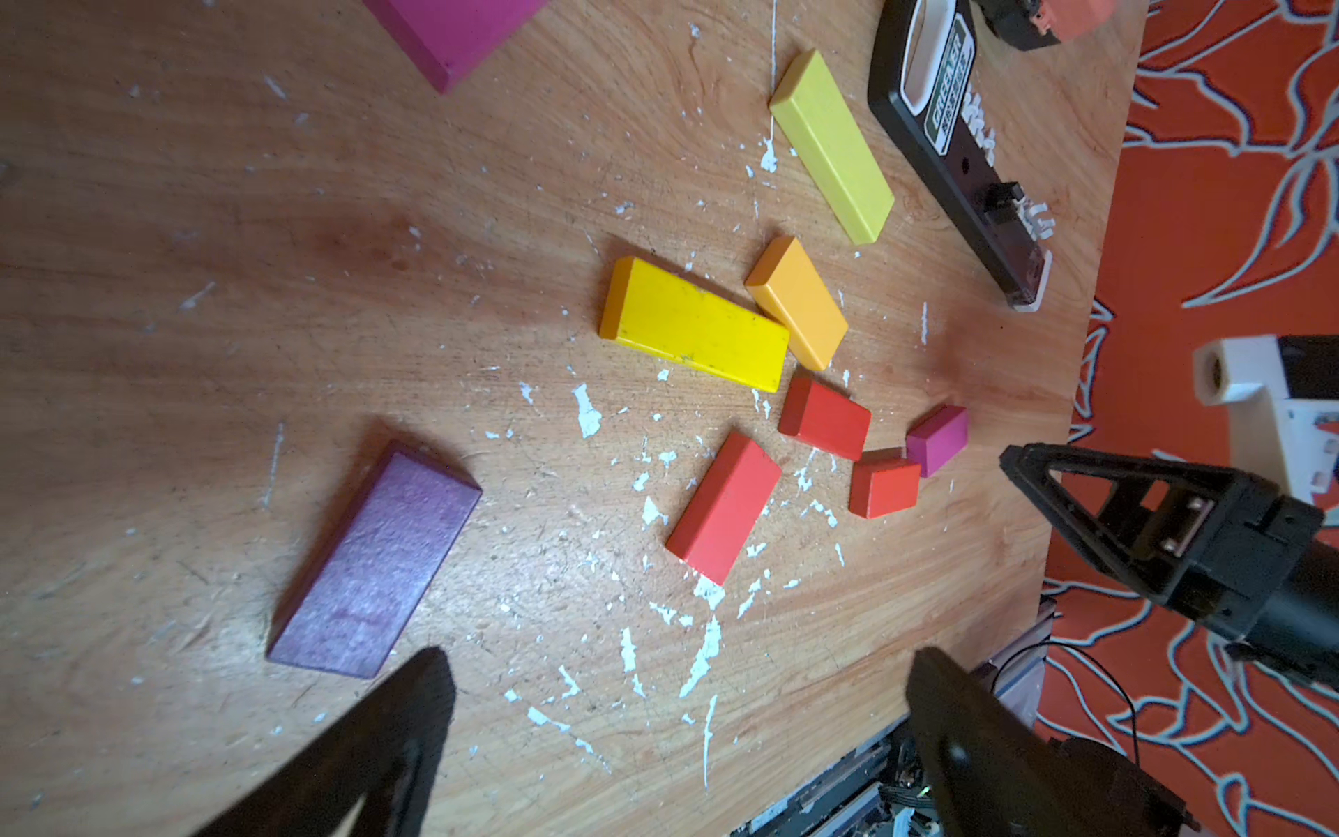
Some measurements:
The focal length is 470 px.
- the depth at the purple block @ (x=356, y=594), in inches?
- 5.2 inches
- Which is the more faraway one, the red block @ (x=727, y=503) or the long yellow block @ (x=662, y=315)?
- the red block
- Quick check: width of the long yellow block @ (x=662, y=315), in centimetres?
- 2.9 centimetres
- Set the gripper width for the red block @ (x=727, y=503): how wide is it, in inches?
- 1.3 inches
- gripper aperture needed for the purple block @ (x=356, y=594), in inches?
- 1.1 inches
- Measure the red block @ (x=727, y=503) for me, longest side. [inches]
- 2.3 inches
